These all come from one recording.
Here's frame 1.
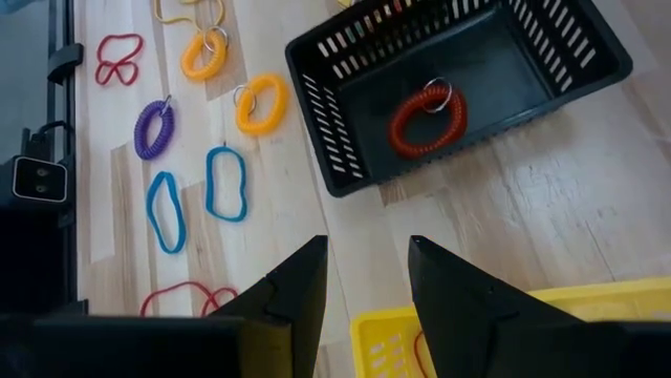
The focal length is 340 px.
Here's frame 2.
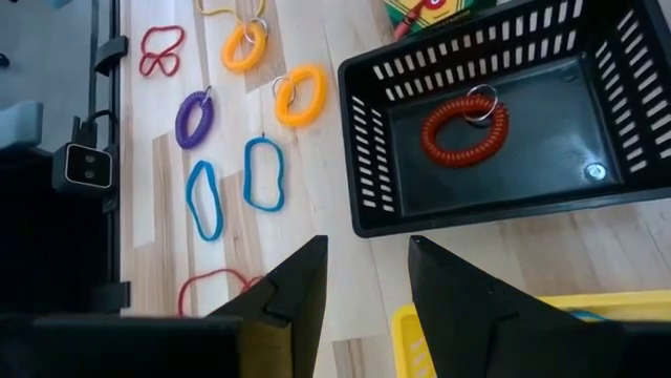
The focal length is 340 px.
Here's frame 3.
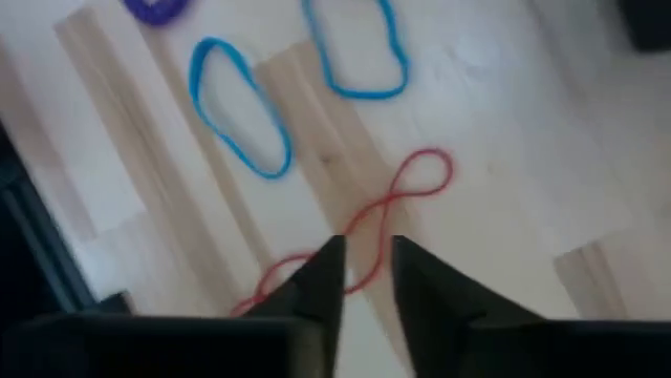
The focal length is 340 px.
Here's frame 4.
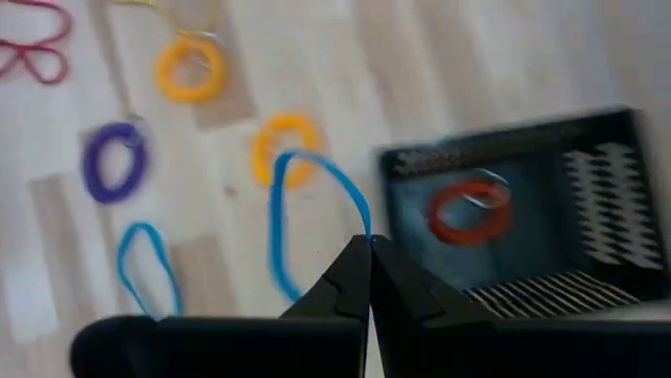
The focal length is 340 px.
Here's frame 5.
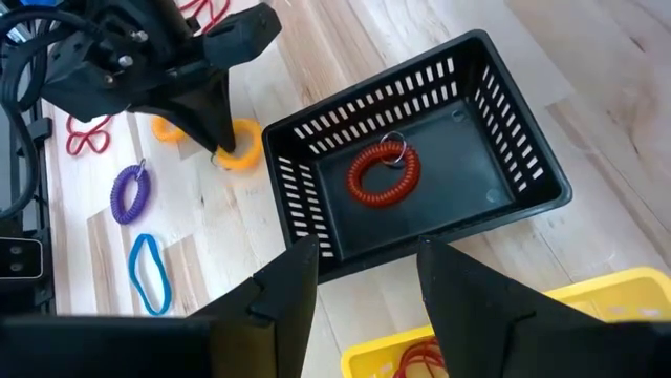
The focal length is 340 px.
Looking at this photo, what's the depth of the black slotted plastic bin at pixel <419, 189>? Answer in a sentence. The black slotted plastic bin at pixel <419, 189> has a depth from the camera of 24.3 cm.
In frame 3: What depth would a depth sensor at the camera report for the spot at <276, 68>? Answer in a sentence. Measured from the camera, the spot at <276, 68> is 17.2 cm away.
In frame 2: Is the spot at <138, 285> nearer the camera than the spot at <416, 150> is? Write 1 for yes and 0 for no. 0
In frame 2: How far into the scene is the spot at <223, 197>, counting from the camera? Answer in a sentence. The camera is separated from the spot at <223, 197> by 31.0 cm.
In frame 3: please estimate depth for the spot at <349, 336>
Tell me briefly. The spot at <349, 336> is at a depth of 17.7 cm.
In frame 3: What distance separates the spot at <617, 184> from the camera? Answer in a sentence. The spot at <617, 184> appears at a camera distance of 15.7 cm.
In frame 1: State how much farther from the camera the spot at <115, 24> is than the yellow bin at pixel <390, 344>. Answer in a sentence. Seen from the camera, the spot at <115, 24> lies further off than the yellow bin at pixel <390, 344> by about 20.4 cm.
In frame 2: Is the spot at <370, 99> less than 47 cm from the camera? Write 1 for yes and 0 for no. 1
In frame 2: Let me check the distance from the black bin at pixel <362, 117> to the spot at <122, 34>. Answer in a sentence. The 3D distance between the black bin at pixel <362, 117> and the spot at <122, 34> comes to 39.8 cm.
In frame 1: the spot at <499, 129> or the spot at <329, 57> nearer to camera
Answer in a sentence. When the spot at <499, 129> and the spot at <329, 57> are compared by distance to the camera, the closer is the spot at <499, 129>.
